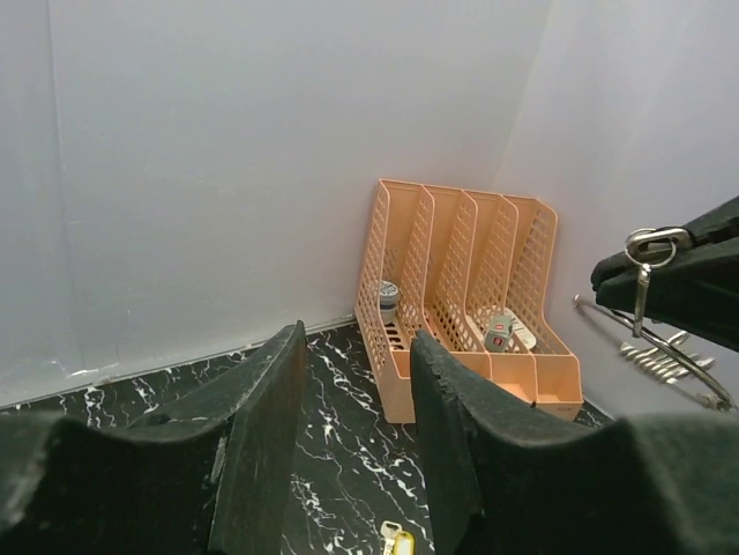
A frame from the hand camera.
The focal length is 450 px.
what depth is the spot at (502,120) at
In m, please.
Its depth is about 0.898 m.

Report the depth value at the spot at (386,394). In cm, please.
I'd estimate 68.8 cm.

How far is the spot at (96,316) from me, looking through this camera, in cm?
It's about 63.1 cm away.

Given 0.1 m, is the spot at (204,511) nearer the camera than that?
yes

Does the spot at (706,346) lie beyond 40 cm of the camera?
yes

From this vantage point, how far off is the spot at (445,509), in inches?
It's about 3.3 in away.

